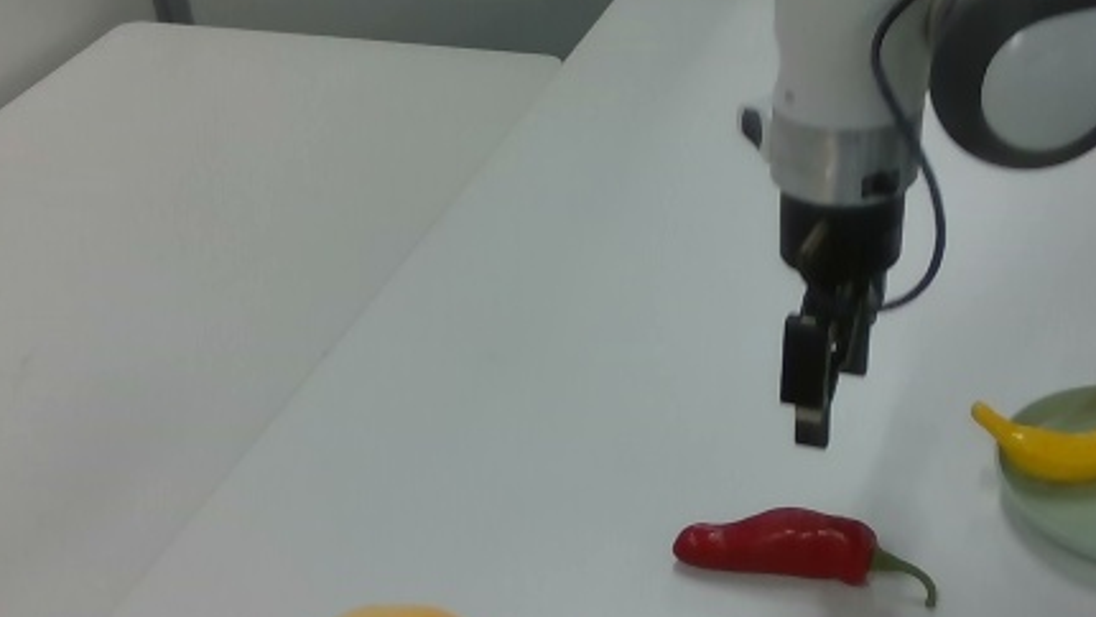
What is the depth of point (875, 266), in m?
0.93
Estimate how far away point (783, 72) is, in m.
0.89
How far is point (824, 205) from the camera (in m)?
0.94
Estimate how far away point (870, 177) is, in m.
0.89
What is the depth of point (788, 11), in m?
0.86
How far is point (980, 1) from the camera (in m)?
0.78
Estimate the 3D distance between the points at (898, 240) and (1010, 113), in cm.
17.7
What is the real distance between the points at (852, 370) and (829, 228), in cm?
16.5
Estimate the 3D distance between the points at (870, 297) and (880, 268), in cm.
5.0
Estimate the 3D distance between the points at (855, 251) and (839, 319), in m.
0.05
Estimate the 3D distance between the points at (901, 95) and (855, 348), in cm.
22.2
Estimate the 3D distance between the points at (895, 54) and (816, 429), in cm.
24.2
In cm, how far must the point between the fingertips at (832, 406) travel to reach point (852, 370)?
4.4
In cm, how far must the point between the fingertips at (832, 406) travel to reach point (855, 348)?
4.8
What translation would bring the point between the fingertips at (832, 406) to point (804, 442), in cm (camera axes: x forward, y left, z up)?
-4.4, 2.6, -2.3
